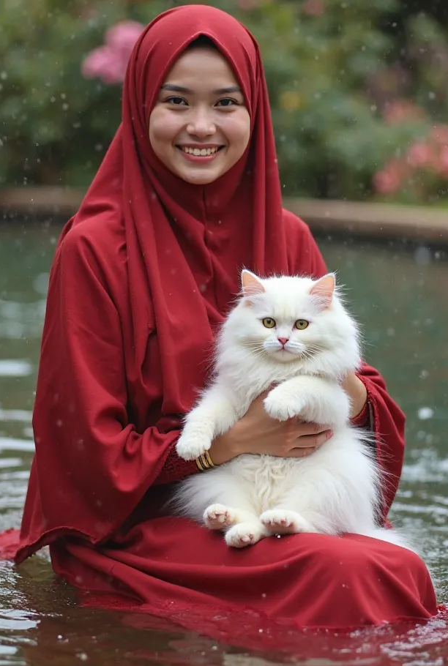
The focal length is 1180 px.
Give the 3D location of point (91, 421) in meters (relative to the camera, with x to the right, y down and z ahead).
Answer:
(-0.37, 0.25, 3.25)

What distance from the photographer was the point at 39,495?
11.8ft

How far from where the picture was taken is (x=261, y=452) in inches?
131

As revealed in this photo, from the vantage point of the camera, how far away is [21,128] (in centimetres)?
1542

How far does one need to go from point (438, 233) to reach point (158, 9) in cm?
484

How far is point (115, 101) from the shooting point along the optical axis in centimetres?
1475

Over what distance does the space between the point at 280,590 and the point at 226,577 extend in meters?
0.15

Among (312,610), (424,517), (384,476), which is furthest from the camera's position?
(424,517)

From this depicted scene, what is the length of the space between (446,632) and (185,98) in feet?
5.53

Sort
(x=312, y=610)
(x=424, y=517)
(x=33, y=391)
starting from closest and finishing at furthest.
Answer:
1. (x=312, y=610)
2. (x=424, y=517)
3. (x=33, y=391)

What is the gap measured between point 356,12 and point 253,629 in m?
13.4

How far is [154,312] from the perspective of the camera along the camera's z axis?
3402 millimetres

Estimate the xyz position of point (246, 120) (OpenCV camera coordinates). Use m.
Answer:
(0.07, -0.63, 3.51)

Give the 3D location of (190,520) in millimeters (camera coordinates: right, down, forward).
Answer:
(-94, 532, 3336)

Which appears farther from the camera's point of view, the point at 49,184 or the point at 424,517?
the point at 49,184

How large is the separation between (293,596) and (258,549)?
0.16 m

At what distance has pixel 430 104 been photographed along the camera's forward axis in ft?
53.3

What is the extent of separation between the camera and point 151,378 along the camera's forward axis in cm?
342

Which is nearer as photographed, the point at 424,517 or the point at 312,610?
the point at 312,610

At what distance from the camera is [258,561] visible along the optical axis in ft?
10.2

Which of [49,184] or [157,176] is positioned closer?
[157,176]

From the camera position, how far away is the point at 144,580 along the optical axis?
129 inches

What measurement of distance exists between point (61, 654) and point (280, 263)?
1360 millimetres
